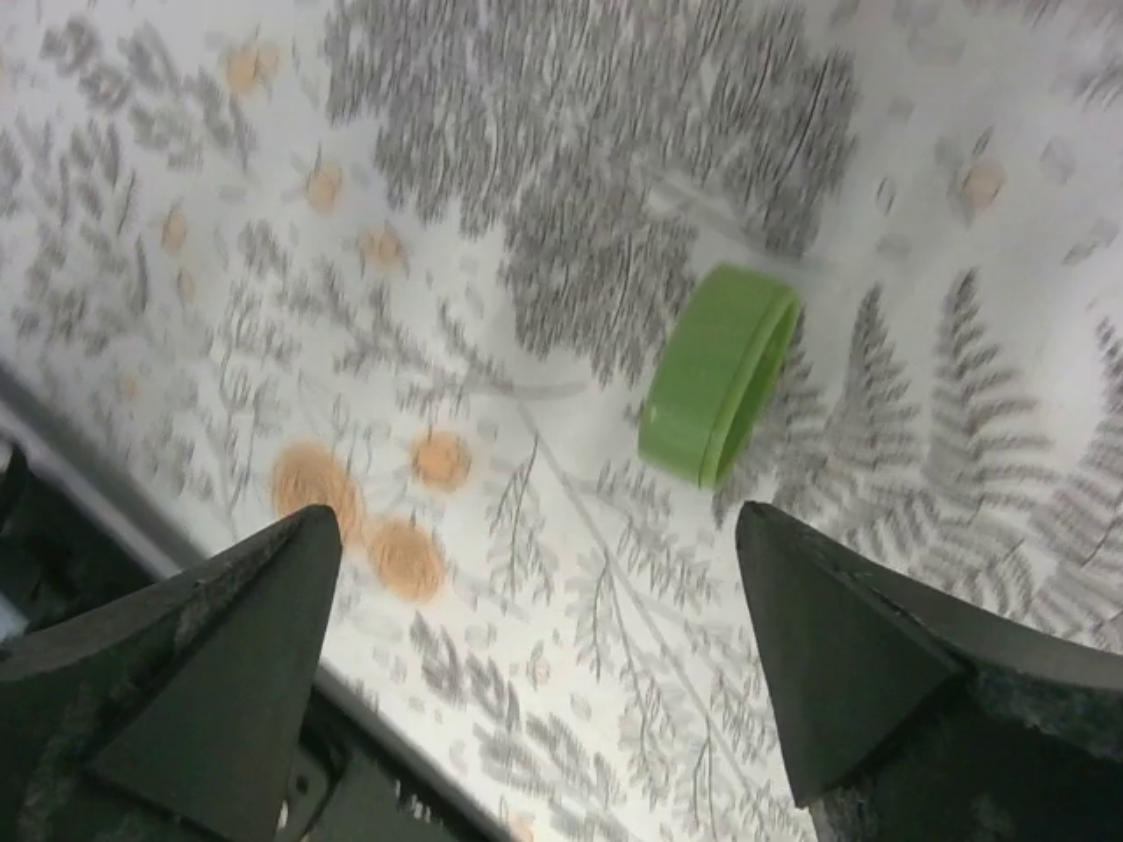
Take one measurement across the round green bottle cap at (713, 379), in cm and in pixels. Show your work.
Physical size: about 5.0 cm
Edge pixels: (672, 473), (760, 274)
Size in pixels = sqrt((760 - 672)^2 + (473 - 274)^2) = 218 px
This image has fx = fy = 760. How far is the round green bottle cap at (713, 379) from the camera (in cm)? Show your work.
Depth = focal length * physical size / size in pixels = 760 * 5.0 / 218 = 17.4 cm
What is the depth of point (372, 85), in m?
0.22
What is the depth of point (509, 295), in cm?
21.8
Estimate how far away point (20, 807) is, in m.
0.06
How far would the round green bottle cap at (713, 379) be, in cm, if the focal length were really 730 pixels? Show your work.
Depth = focal length * physical size / size in pixels = 730 * 5.0 / 218 = 16.7 cm
